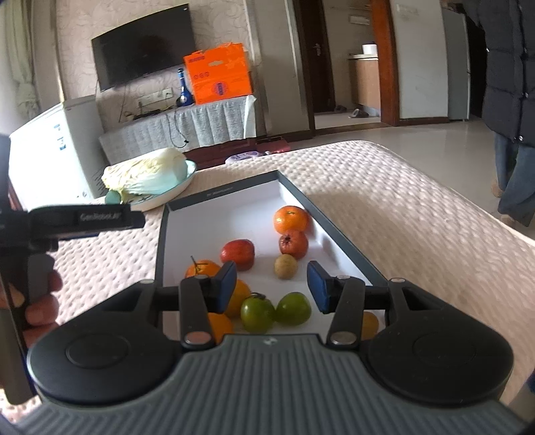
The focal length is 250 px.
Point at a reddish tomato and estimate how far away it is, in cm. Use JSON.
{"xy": [293, 244], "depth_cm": 24.2}
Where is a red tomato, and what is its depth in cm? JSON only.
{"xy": [237, 252], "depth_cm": 23.7}
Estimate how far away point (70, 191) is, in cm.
144.6
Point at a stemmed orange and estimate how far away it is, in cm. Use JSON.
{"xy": [200, 268], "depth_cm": 21.7}
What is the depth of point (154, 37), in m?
1.52
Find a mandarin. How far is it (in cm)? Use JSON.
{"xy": [290, 219], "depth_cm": 27.5}
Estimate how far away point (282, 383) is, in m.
0.04
